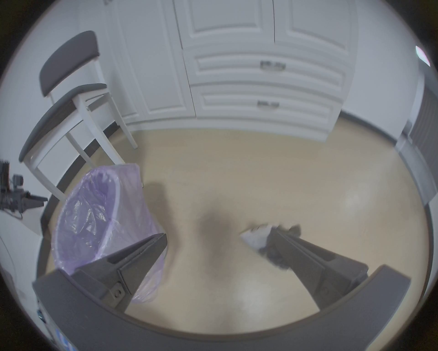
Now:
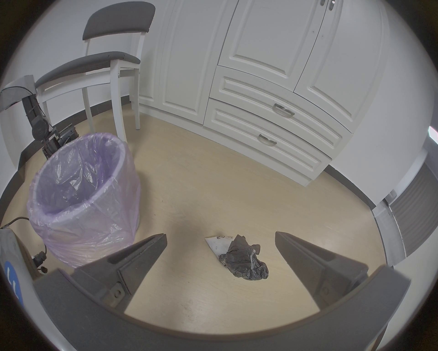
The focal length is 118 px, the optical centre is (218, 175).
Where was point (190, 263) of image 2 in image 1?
[231, 265]
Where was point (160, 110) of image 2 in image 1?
[149, 121]
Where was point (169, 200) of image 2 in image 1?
[189, 207]
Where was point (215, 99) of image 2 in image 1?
[196, 85]
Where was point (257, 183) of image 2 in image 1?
[274, 154]
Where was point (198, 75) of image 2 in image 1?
[168, 69]
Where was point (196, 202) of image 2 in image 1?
[217, 199]
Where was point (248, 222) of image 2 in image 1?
[278, 201]
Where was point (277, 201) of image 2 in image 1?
[302, 167]
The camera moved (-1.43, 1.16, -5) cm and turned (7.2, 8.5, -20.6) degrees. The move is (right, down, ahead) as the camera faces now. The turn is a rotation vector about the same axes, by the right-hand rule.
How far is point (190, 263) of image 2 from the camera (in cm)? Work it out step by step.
Same point in image 1: (231, 265)
Lens distortion: too large to triangulate
Depth ≈ 28.3 cm
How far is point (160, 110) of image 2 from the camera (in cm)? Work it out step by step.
Same point in image 1: (149, 121)
Lens distortion: too large to triangulate
Depth ≈ 78.0 cm
